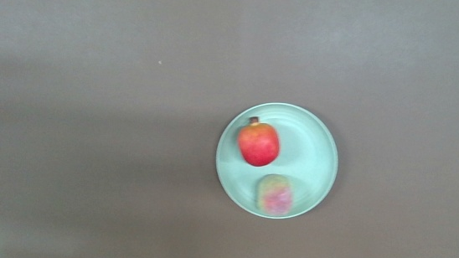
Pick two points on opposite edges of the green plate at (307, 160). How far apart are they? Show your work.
Real size: about 22.9 cm
Edges: (216, 160), (337, 160)
Size in pixels = 337 - 216 = 121 px
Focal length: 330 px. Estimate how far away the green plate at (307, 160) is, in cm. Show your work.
Depth = focal length * real size / size in pixels = 330 * 22.9 / 121 = 62.5 cm
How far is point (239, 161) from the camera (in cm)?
63.0
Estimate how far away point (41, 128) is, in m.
0.655
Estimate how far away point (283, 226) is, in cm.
67.2
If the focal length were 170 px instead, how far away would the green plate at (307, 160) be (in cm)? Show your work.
Depth = focal length * real size / size in pixels = 170 * 22.9 / 121 = 32.2 cm
